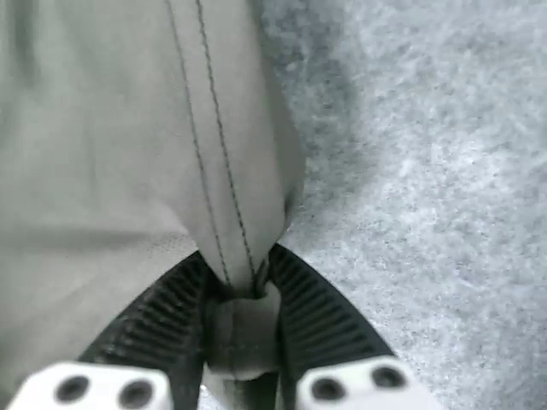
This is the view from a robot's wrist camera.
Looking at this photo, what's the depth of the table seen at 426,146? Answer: Around 13.3 cm.
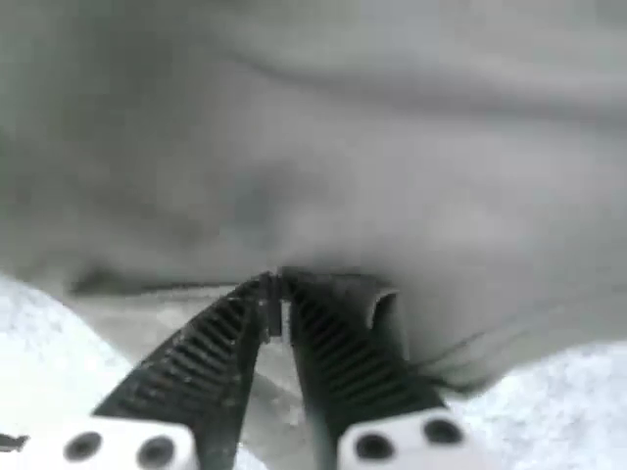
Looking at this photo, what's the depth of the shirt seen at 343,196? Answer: Around 12.6 cm.
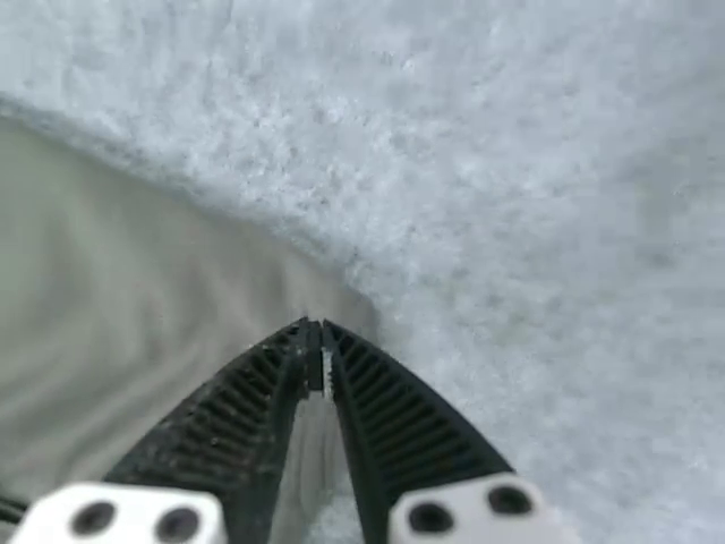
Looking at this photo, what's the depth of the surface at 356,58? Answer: Around 15.6 cm.
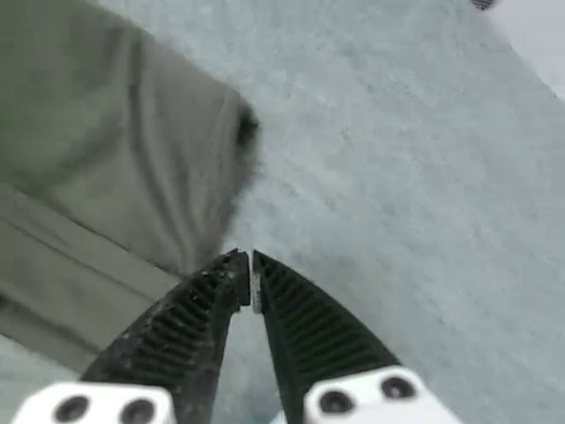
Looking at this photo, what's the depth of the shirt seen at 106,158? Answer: Around 24.1 cm.
